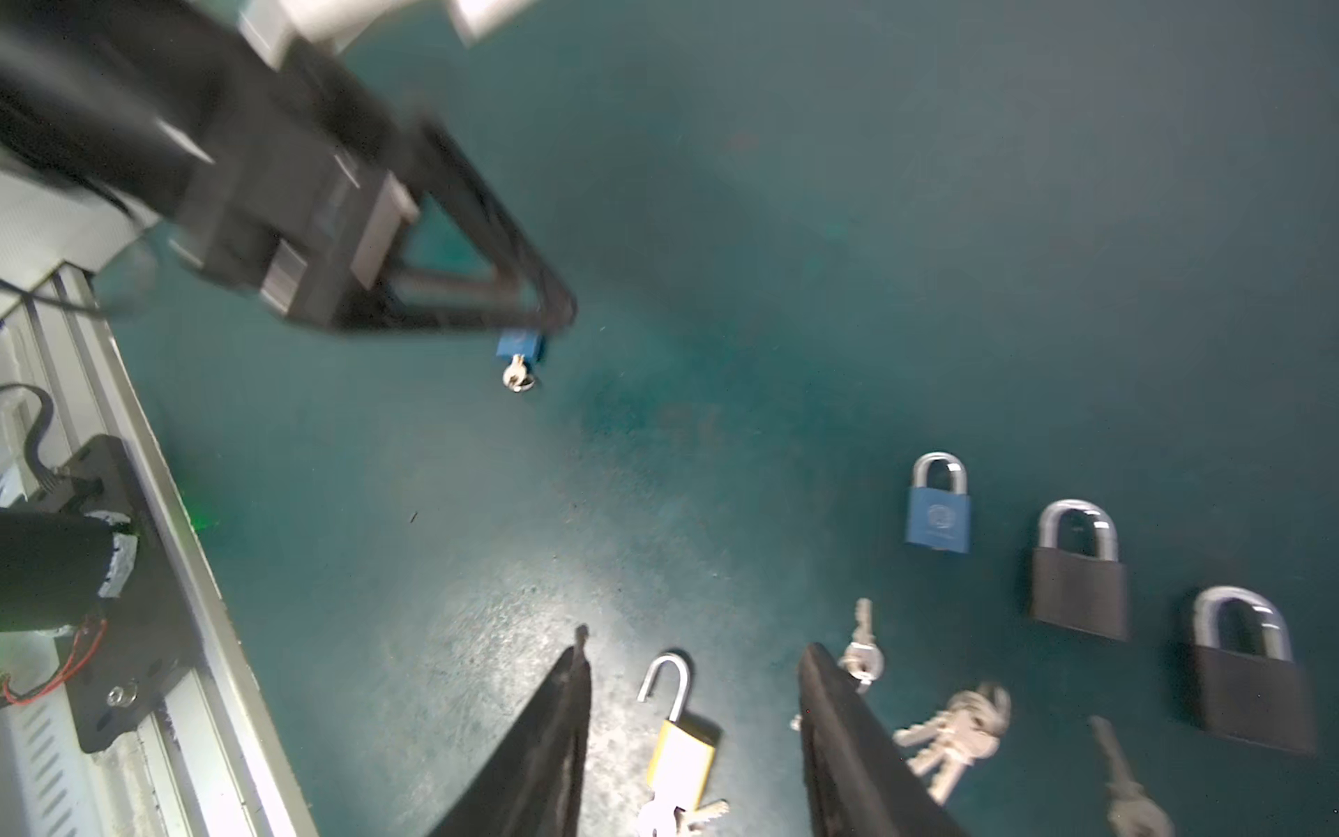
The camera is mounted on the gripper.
**Which side of the frame, left or right, holds the blue padlock @ (936,510)?**
Right

**Which way in the image should the brass padlock @ (681,762) be dragged so it ends up nearer the silver shackle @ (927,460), left or right?**
Right

**Could the gripper sweep through the whole right half of the photo and hit the blue padlock @ (936,510)?**
Yes

**If the brass padlock @ (681,762) should be pushed toward the silver shackle, do the fingers go on its right or left side in the camera image?**
Left

**Suppose the picture is drawn on a screen starting at its top row. Which shows up first, the silver shackle or the silver key @ (1127,809)?**
The silver shackle

